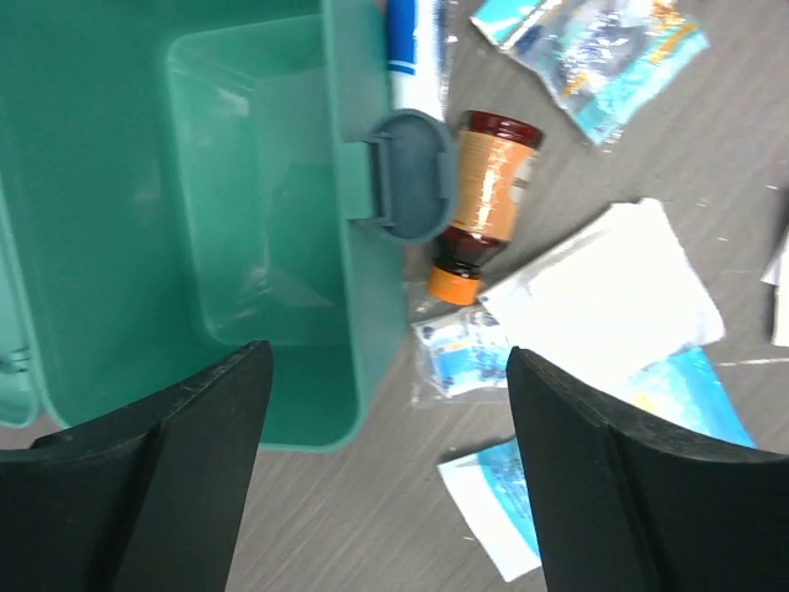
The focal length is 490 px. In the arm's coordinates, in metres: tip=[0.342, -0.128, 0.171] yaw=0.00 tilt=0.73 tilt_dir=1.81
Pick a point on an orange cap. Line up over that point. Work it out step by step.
Orange cap: at (459, 290)
Where the gripper would land: (435, 290)
Error right in the picture ≈ 0.013 m
Error up in the picture ≈ 0.001 m
Picture right, in the arm's axes = (cos(yaw), sin(yaw)) = (cos(0.00), sin(0.00)) = (1.000, 0.000)
Picture up, in the arm's axes = (-sin(yaw), cos(yaw)) = (0.000, 1.000)
Move = error right × picture right + error up × picture up = 0.013 × (1.000, 0.000) + 0.001 × (0.000, 1.000) = (0.013, 0.001) m
Target = tip + move = (0.342, -0.128) + (0.013, 0.001) = (0.355, -0.127) m
Length of the move = √(0.013² + 0.001²) = 0.013 m
Lined up to begin with (within 0.02 m)? 0.013 < 0.02, so yes
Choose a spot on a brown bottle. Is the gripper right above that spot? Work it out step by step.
Brown bottle: at (497, 151)
Where the gripper would land: (435, 290)
Error right in the picture ≈ 0.030 m
Error up in the picture ≈ 0.073 m
Picture right, in the arm's axes = (cos(yaw), sin(yaw)) = (cos(0.00), sin(0.00)) = (1.000, 0.000)
Picture up, in the arm's axes = (-sin(yaw), cos(yaw)) = (0.000, 1.000)
Move = error right × picture right + error up × picture up = 0.030 × (1.000, 0.000) + 0.073 × (0.000, 1.000) = (0.030, 0.073) m
Target = tip + move = (0.342, -0.128) + (0.030, 0.073) = (0.372, -0.055) m
Length of the move = √(0.030² + 0.073²) = 0.079 m
Lined up (within 0.02 m)? 0.079 ≥ 0.02, so no
